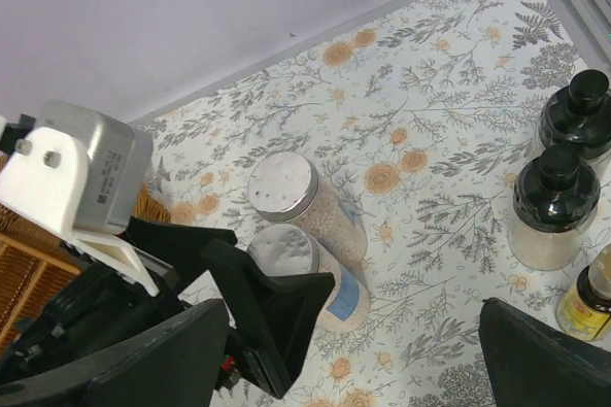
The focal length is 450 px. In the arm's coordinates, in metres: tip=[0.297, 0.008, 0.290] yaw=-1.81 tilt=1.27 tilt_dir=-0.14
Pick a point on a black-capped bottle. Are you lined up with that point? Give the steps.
Black-capped bottle: pixel (556, 190)
Where the gripper would land if it went straight down: (449, 384)
Gap right in the picture ~ 0.097 m
Gap up in the picture ~ 0.116 m
Picture right, in the arm's axes = (cos(yaw), sin(yaw)) = (cos(-1.81), sin(-1.81)) = (-0.237, -0.972)
Picture up, in the arm's axes = (-sin(yaw), cos(yaw)) = (0.972, -0.237)
Move = gap right * picture right + gap up * picture up = 0.097 * (-0.237, -0.972) + 0.116 * (0.972, -0.237) = (0.090, -0.122) m
Target = tip + move = (0.297, 0.008) + (0.090, -0.122) = (0.387, -0.114) m
Distance to move = sqrt(0.090**2 + (-0.122)**2) = 0.152 m
Lined up (within 0.02 m)? 0.152 >= 0.02, so no
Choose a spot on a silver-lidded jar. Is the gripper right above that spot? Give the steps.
Silver-lidded jar: pixel (293, 198)
Where the gripper would land if it went straight down: (449, 384)
Gap right in the picture ~ -0.090 m
Gap up in the picture ~ 0.125 m
Picture right, in the arm's axes = (cos(yaw), sin(yaw)) = (cos(-1.81), sin(-1.81)) = (-0.237, -0.972)
Picture up, in the arm's axes = (-sin(yaw), cos(yaw)) = (0.972, -0.237)
Move = gap right * picture right + gap up * picture up = -0.090 * (-0.237, -0.972) + 0.125 * (0.972, -0.237) = (0.143, 0.058) m
Target = tip + move = (0.297, 0.008) + (0.143, 0.058) = (0.440, 0.066) m
Distance to move = sqrt(0.143**2 + 0.058**2) = 0.154 m
Lined up (within 0.02 m)? 0.154 >= 0.02, so no
